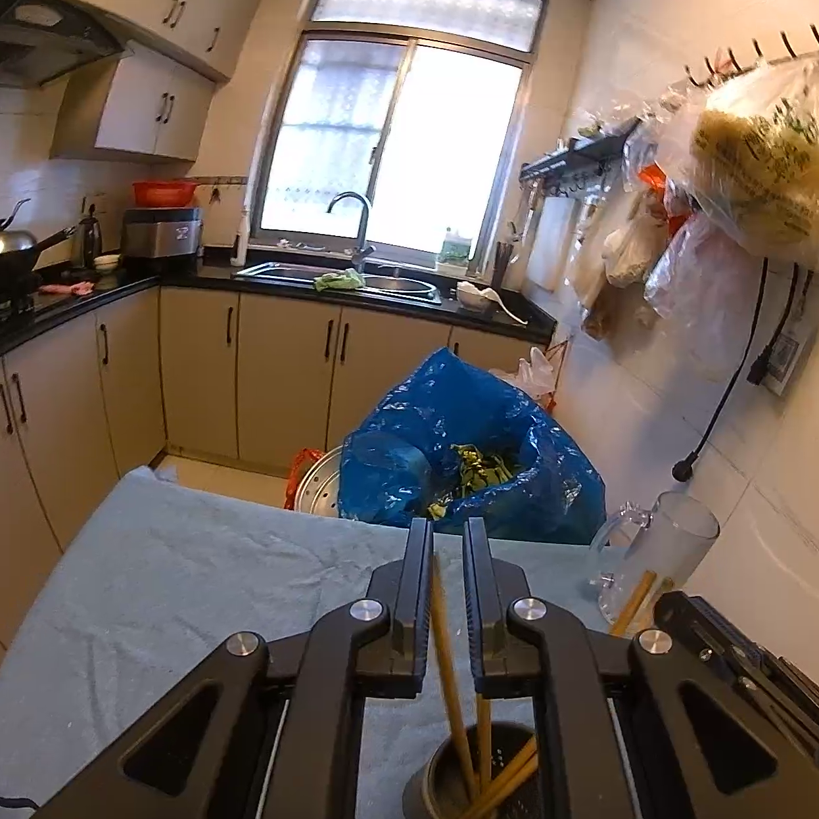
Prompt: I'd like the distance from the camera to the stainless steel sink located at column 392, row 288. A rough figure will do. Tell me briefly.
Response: About 141 centimetres from the camera.

